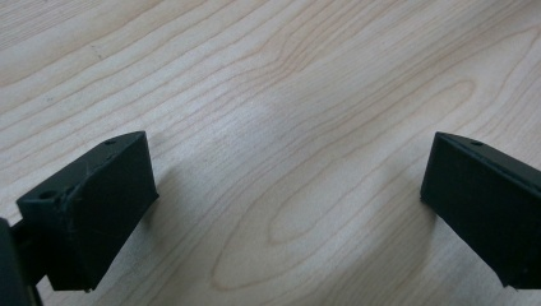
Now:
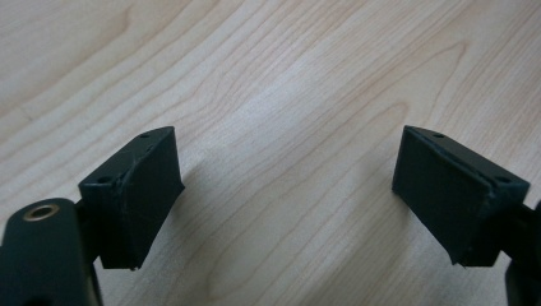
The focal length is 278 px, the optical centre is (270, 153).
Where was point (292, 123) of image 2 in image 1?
[359, 88]
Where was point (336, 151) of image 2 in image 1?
[401, 119]
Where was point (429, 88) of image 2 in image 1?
[498, 69]
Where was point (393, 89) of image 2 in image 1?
[461, 67]
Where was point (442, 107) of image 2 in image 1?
[510, 89]
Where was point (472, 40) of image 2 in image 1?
out of view
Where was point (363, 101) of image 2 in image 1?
[430, 74]
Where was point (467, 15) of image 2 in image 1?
out of view
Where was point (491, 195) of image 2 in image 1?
on the gripper
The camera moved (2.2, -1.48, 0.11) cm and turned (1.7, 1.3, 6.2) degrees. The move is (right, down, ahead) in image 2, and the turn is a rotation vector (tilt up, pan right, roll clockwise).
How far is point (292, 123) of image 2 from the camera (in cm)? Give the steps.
Match in image 1: (359, 88)
Lens distortion: small
Corrected for the turn = (359, 88) rotated by (-1.7, -1.3, -6.2) degrees = (345, 88)
Disparity in x = 345 - 292 = 53 px
Pixels from centre = 345 - 270 = 75 px
Depth = (focal length · move right - pixels from centre · move ahead) / disparity = (278 · 2.2 - 75 · 0.11) / 53 = (611.6 - 8.25) / 53 = 603.35 / 53 = 11.4 cm
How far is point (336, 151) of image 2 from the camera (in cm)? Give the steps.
Match in image 1: (401, 119)
Lens distortion: small
Corrected for the turn = (401, 119) rotated by (-1.7, -1.3, -6.2) degrees = (389, 114)
Disparity in x = 389 - 336 = 53 px
Pixels from centre = 389 - 270 = 119 px
Depth = (focal length · move right - pixels from centre · move ahead) / disparity = (278 · 2.2 - 119 · 0.11) / 53 = (611.6 - 13.09) / 53 = 598.51 / 53 = 11.3 cm
